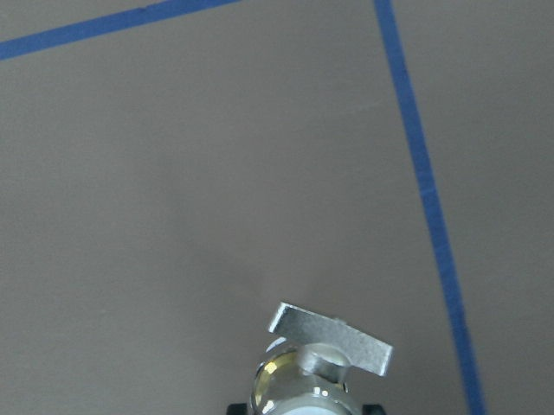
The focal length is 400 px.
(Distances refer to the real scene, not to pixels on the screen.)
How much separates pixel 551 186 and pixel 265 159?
0.591 feet

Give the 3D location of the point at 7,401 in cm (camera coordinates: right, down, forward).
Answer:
(-16.8, 12.0, 24.9)

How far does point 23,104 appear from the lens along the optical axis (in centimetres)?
24.1

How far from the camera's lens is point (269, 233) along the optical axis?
9.74 inches

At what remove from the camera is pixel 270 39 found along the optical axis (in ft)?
0.80

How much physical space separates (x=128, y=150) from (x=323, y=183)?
0.12m

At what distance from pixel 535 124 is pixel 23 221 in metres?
0.32

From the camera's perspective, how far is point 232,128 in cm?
24.5

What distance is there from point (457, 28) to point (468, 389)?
22.8cm

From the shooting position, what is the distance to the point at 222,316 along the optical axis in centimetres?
24.8

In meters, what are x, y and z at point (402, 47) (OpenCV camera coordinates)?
(0.077, -0.099, 0.247)

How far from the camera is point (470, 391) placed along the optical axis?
0.26 m

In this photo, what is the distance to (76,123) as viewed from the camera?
0.24 meters

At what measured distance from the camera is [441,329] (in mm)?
253

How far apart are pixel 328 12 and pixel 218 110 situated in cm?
9.0

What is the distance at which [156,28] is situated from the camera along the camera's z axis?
0.24m

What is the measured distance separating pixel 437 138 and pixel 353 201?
6.5 centimetres

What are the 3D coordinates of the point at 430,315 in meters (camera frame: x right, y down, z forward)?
(0.096, 0.066, 0.251)
